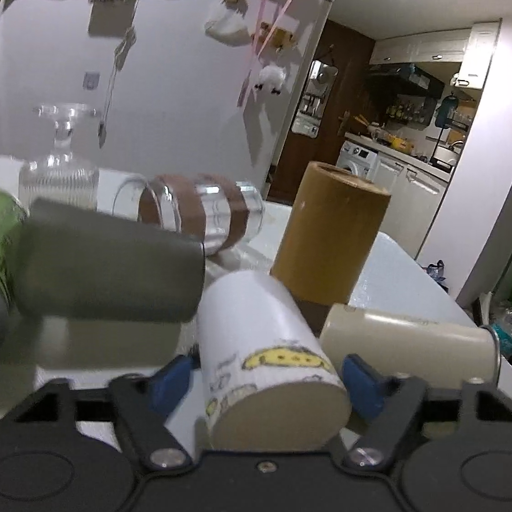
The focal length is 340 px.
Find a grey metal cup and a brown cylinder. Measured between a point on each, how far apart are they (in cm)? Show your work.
Grey metal cup: pixel (77, 263), depth ≈ 15.4 cm
Brown cylinder: pixel (337, 214), depth ≈ 21.7 cm
Offset across the image ≈ 14.8 cm
Depth offset = 21.7 - 15.4 = 6.3 cm
Straight-line distance = √(offset across the image² + depth offset²) = √(14.8² + 6.3²) = 16.1 cm
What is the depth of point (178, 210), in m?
0.235
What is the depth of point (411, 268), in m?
0.459
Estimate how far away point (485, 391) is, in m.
0.074
